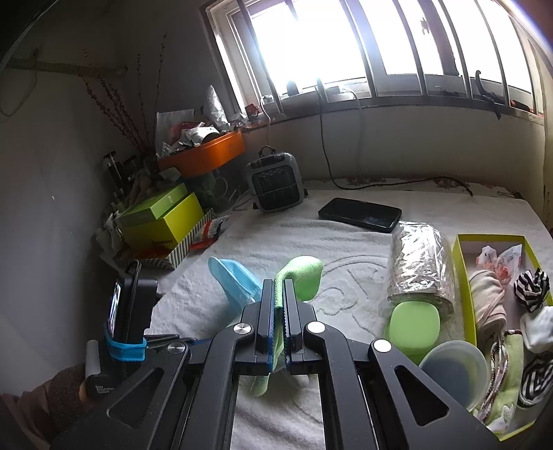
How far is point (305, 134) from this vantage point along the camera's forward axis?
1.831ft

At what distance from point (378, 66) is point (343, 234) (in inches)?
19.48

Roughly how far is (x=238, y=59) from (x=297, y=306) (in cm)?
80.4

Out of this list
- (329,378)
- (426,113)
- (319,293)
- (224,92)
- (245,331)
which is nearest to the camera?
(329,378)

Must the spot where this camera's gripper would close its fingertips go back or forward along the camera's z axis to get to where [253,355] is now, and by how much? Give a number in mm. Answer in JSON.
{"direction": "back", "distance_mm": 60}

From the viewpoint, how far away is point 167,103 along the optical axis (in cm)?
60.5

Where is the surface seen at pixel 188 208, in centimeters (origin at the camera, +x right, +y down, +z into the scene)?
(-23.8, -6.7, 54.9)

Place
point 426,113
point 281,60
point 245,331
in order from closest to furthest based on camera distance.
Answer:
point 245,331 < point 426,113 < point 281,60

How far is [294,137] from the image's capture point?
1.895 feet

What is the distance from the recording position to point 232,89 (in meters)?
0.56

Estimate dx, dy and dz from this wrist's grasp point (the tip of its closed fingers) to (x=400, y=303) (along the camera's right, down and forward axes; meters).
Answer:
(0.113, 0.028, 0.033)

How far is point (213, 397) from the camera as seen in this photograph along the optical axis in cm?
4.4

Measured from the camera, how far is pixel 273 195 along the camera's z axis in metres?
0.48

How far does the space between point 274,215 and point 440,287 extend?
39.2cm

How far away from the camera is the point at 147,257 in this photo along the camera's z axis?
52.0 centimetres

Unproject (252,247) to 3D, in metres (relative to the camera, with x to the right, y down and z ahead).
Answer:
(-0.044, 0.028, 0.413)

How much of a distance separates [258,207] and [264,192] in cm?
5.1

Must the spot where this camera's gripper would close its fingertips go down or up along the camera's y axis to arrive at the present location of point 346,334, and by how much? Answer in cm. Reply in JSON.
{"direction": "down", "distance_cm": 7.9}

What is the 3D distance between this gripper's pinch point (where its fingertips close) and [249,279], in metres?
0.14

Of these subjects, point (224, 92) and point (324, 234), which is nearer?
point (324, 234)

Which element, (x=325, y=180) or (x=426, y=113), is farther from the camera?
(x=325, y=180)

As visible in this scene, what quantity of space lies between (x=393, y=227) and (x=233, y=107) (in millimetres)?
592

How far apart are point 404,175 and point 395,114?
165 mm

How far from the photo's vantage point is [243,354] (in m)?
0.07

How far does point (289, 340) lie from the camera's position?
7.3 cm

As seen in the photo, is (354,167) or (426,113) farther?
(354,167)

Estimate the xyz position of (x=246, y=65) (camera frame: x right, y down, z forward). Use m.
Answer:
(-0.101, -0.585, 0.570)
